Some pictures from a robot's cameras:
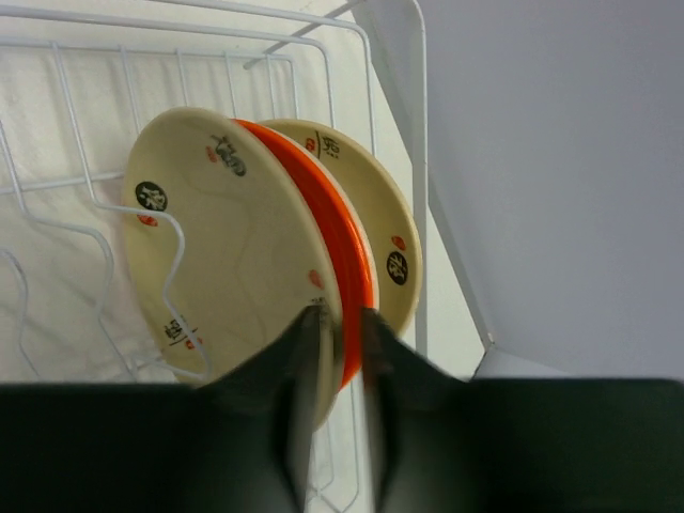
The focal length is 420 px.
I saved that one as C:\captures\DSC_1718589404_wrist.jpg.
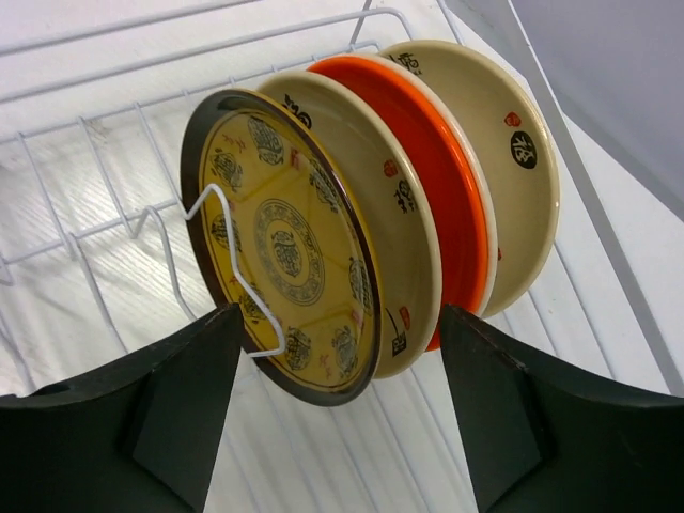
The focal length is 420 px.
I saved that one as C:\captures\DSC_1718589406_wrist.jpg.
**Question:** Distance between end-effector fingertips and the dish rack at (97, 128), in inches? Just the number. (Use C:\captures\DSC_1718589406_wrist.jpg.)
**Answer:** 8.0

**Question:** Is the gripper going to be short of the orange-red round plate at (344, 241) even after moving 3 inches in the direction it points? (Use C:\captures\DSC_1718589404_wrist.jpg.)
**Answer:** No

